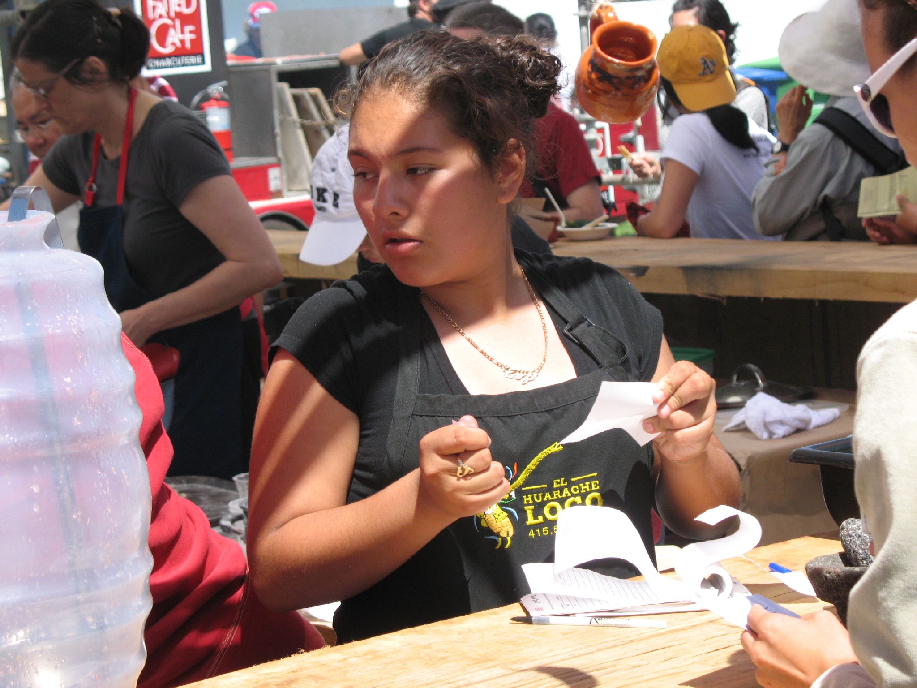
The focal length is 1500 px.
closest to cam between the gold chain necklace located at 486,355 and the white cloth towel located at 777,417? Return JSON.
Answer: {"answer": "gold chain necklace"}
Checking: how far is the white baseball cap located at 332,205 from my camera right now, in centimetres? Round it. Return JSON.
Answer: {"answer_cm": 252}
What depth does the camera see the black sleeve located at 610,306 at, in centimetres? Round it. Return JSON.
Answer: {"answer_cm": 168}
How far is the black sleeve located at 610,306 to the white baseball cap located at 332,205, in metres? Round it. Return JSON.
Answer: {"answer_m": 0.95}
